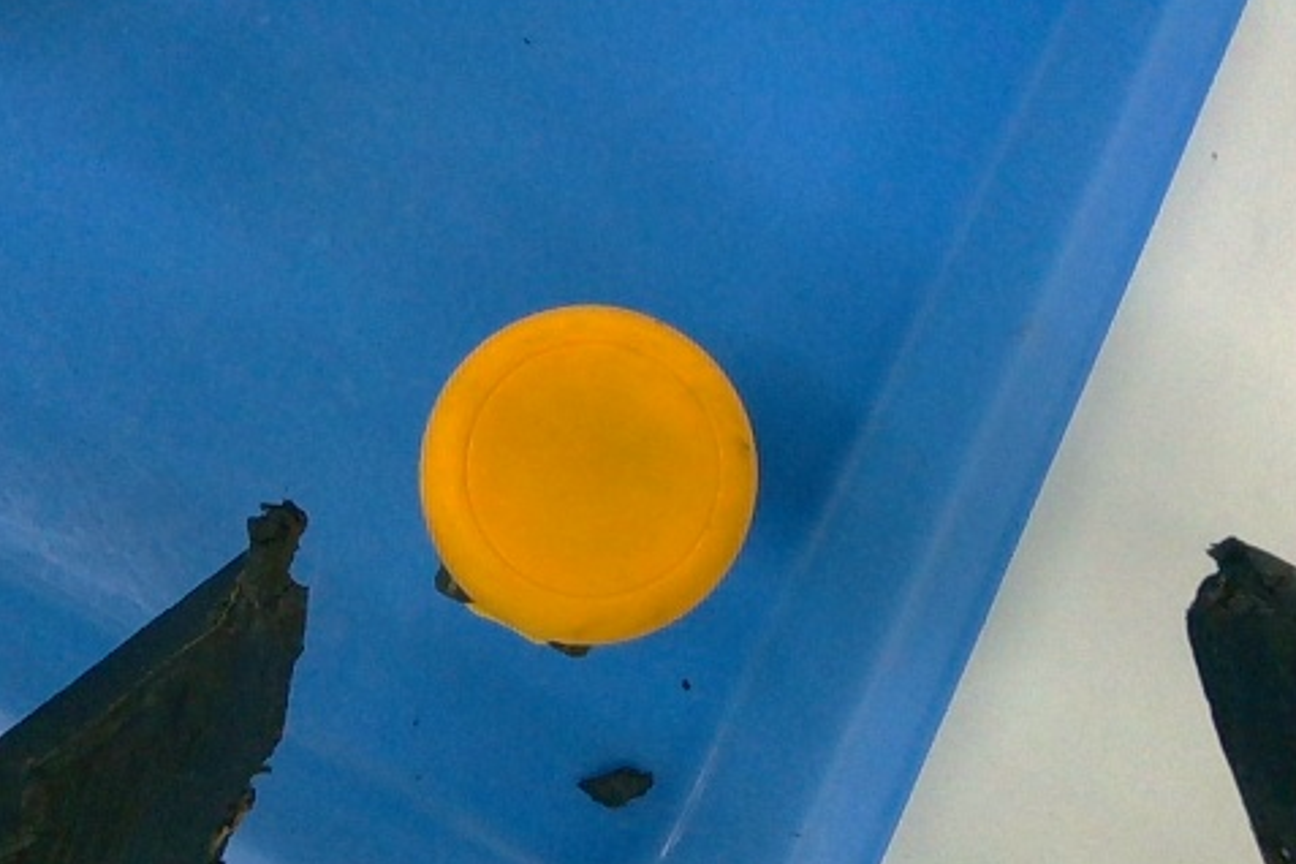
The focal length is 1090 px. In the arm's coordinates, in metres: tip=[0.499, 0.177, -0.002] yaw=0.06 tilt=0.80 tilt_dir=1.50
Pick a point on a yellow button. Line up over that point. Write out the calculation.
Yellow button: pixel (588, 471)
Where the gripper would land: (708, 588)
Error right in the picture ≈ -0.014 m
Error up in the picture ≈ 0.013 m
Picture right, in the arm's axes = (cos(yaw), sin(yaw)) = (cos(0.06), sin(0.06)) = (0.998, 0.060)
Picture up, in the arm's axes = (-sin(yaw), cos(yaw)) = (-0.060, 0.998)
Move = error right * picture right + error up * picture up = -0.014 * (0.998, 0.060) + 0.013 * (-0.060, 0.998) = (-0.015, 0.012) m
Target = tip + move = (0.499, 0.177) + (-0.015, 0.012) = (0.484, 0.189) m
Length of the move = sqrt((-0.015)^2 + 0.012^2) = 0.019 m
Lined up before moving (within 0.02 m)? 0.019 < 0.02, so yes
